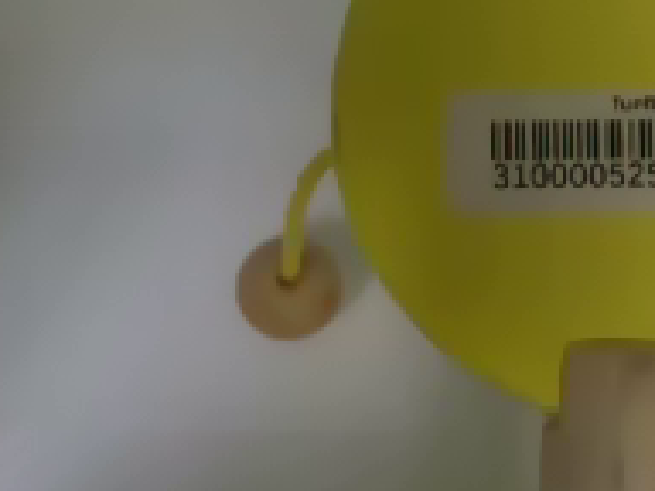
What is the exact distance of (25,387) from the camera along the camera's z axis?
0.141 m

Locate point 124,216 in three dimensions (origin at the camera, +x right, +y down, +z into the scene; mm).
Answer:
(-24, -3, 150)

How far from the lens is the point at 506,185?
8.9cm

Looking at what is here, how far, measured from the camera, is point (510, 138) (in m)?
0.089

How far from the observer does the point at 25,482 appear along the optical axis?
13.7 cm

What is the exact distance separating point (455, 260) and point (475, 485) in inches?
2.24

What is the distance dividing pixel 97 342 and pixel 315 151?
0.120 ft

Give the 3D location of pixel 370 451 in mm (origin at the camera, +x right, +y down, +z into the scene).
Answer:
(5, 25, 139)

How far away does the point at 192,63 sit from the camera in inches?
6.22

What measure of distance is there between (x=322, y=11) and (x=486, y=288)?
0.270 feet

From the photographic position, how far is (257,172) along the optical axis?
0.153m

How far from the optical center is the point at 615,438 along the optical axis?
0.272 ft

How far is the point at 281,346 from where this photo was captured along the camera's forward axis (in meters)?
0.144

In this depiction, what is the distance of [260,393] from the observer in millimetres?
142

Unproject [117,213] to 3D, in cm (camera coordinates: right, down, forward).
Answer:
(-2.4, -0.3, 15.0)
